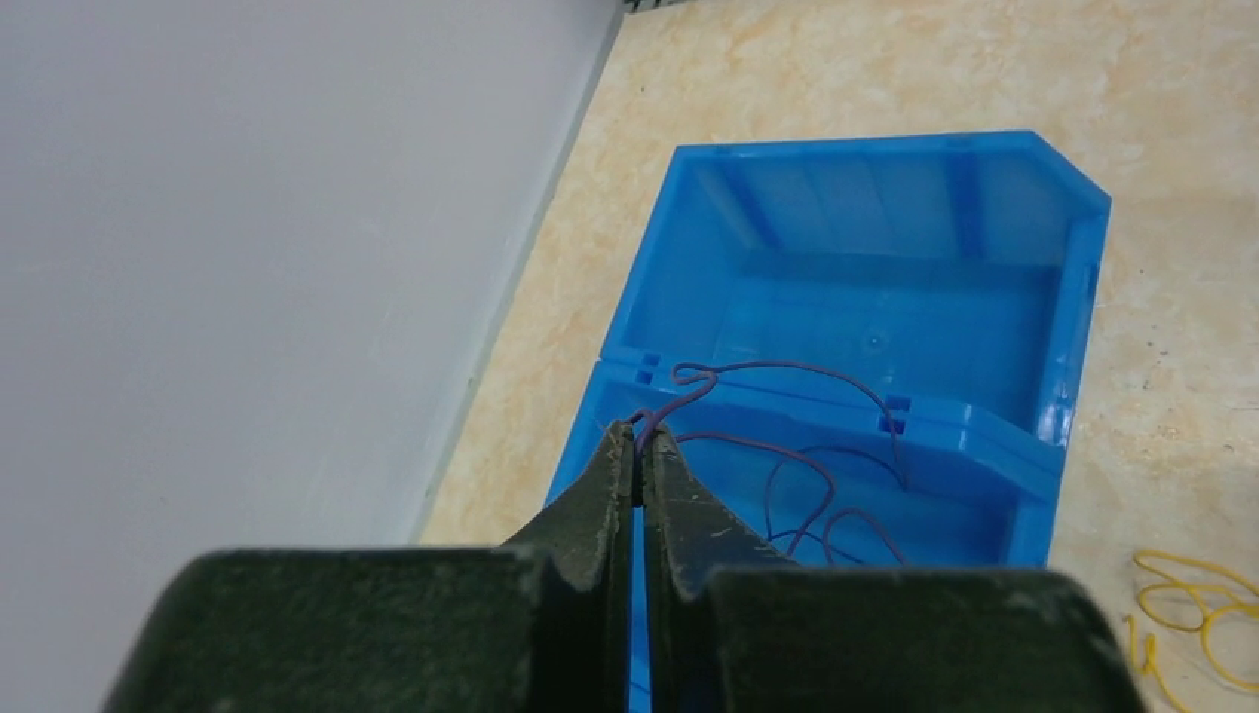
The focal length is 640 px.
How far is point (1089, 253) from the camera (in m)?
0.326
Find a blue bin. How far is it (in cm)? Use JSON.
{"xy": [876, 259], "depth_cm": 43.8}
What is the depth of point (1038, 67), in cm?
43.6
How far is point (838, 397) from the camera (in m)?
0.303
